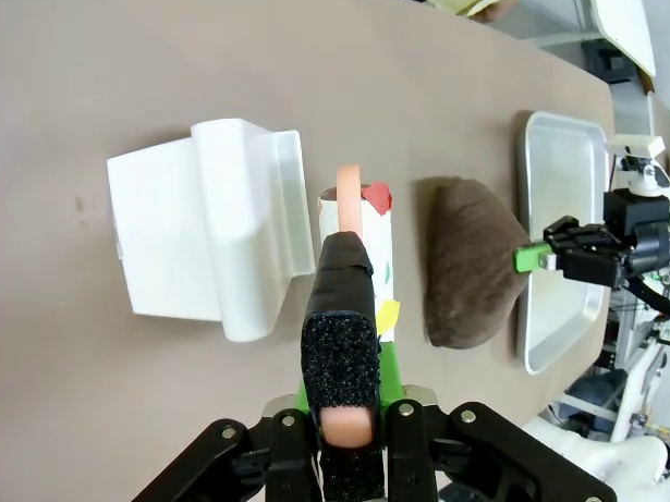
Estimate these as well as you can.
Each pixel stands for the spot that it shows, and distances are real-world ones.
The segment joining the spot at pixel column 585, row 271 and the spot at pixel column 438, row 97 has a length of 8.9 inches.
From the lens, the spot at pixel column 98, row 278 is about 9.0 inches away.
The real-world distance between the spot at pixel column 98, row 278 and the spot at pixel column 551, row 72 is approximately 24.6 inches.
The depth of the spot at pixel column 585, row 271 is 12.8 inches.
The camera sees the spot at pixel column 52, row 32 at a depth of 7.2 inches.
